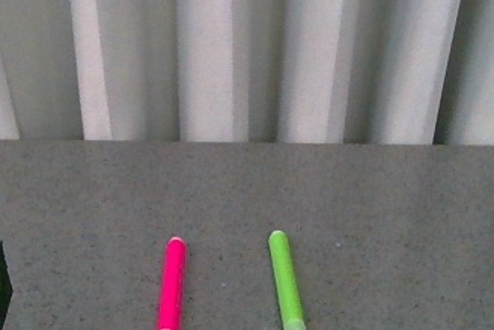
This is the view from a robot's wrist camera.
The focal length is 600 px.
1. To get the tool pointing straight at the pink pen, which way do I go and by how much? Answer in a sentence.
To center the pink pen on the tool axis, the gripper moves 26 millimeters to the left and 260 millimeters down.
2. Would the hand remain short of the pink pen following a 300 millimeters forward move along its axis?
no
